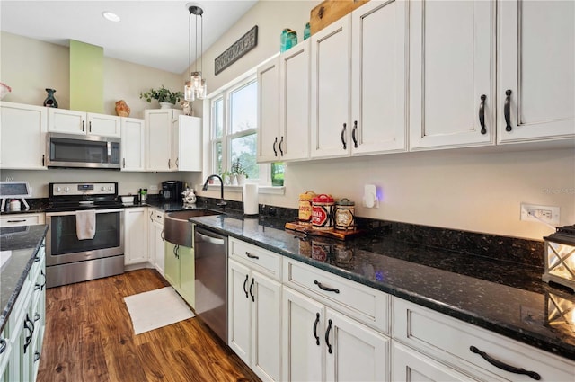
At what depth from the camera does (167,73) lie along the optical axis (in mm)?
4391

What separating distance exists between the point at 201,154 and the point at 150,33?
1.56 metres

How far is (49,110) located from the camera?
10.6 feet

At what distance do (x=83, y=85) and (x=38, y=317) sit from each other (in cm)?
317

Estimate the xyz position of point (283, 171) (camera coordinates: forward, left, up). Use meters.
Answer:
(2.52, 0.04, 0.18)

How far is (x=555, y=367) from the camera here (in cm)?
62

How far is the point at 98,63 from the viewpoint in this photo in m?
3.65

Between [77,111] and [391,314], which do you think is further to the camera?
[77,111]

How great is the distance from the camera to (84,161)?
11.3 feet

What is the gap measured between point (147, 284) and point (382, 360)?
310 centimetres

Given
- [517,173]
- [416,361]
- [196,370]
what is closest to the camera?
[416,361]

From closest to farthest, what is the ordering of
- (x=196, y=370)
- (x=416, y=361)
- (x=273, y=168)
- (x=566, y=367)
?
(x=566, y=367)
(x=416, y=361)
(x=196, y=370)
(x=273, y=168)

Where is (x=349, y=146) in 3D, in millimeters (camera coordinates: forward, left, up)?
(1497, -346, 244)

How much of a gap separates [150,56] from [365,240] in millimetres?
3993

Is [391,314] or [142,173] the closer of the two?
[391,314]

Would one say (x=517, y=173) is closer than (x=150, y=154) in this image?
Yes

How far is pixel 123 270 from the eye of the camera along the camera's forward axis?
3578 mm

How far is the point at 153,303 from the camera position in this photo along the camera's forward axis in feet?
8.98

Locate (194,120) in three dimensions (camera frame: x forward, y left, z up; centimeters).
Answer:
(379, 130, 98)

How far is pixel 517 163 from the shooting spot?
45.4 inches

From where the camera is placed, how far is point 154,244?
3.52m

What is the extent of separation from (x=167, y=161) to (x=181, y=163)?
15.1 inches

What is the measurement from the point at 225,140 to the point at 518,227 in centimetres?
303
